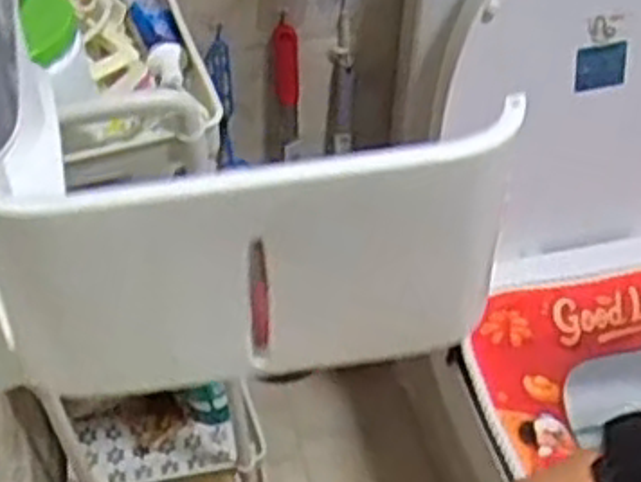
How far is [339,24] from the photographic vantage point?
1.15 meters

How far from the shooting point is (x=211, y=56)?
3.748ft

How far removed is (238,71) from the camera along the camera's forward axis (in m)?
1.17

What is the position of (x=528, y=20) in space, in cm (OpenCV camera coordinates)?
(19.7, -21.2, 97.9)

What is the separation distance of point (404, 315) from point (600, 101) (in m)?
0.72

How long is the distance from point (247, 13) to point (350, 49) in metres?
0.14

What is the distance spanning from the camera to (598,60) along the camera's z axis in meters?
1.03

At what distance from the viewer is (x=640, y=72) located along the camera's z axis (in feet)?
3.49

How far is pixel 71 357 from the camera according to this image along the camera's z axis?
415 mm

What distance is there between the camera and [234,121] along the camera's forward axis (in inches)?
48.25

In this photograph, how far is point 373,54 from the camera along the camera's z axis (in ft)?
3.95

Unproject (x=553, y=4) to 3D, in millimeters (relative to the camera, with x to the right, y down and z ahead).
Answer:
(220, -226, 973)

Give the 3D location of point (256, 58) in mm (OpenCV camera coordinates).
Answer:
(-74, -211, 1158)

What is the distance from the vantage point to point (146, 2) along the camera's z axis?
2.691ft
